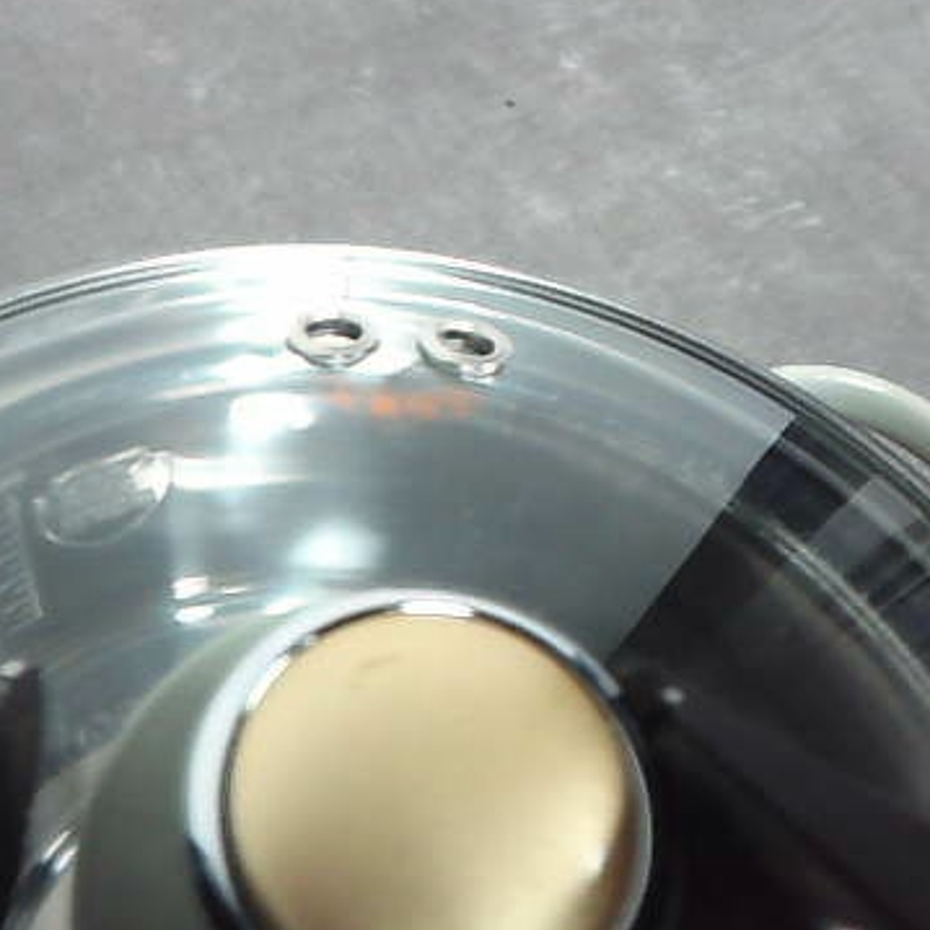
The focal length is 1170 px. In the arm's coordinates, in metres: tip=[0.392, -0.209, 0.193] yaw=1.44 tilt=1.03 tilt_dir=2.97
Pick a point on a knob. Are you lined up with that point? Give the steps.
Knob: at (433, 822)
Going straight down, the gripper lands at: (327, 700)
Error right in the picture ~ 0.009 m
Error up in the picture ~ -0.020 m
Picture right, in the arm's axes = (cos(yaw), sin(yaw)) = (cos(1.44), sin(1.44)) = (0.130, 0.991)
Picture up, in the arm's axes = (-sin(yaw), cos(yaw)) = (-0.991, 0.130)
Move = error right * picture right + error up * picture up = 0.009 * (0.130, 0.991) + (-0.020) * (-0.991, 0.130) = (0.021, 0.006) m
New position = tip + move = (0.392, -0.209) + (0.021, 0.006) = (0.413, -0.203) m
Distance to move = sqrt(0.021**2 + 0.006**2) = 0.022 m
Lined up (within 0.02 m)? 0.022 >= 0.02, so no
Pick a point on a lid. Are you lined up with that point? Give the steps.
Lid: at (128, 537)
Going straight down, the gripper lands at: (327, 700)
Error right in the picture ~ -0.033 m
Error up in the picture ~ 0.059 m
Picture right, in the arm's axes = (cos(yaw), sin(yaw)) = (cos(1.44), sin(1.44)) = (0.130, 0.991)
Picture up, in the arm's axes = (-sin(yaw), cos(yaw)) = (-0.991, 0.130)
Move = error right * picture right + error up * picture up = -0.033 * (0.130, 0.991) + 0.059 * (-0.991, 0.130) = (-0.063, -0.025) m
New position = tip + move = (0.392, -0.209) + (-0.063, -0.025) = (0.329, -0.234) m
Distance to move = sqrt((-0.063)**2 + (-0.025)**2) = 0.068 m
Lined up (within 0.02 m)? 0.068 >= 0.02, so no
